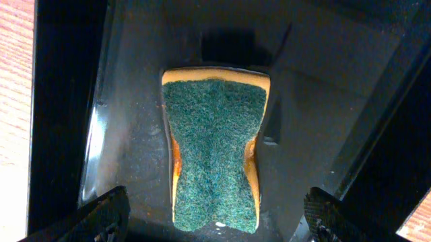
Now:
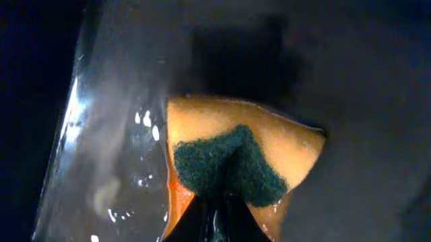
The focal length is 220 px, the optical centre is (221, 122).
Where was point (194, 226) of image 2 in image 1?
on the gripper
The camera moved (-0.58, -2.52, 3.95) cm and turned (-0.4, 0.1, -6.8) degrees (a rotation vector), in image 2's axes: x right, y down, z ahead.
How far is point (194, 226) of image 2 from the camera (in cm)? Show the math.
In image 1: it moves with the camera, so can't triangulate
Estimated depth ≈ 6.1 cm
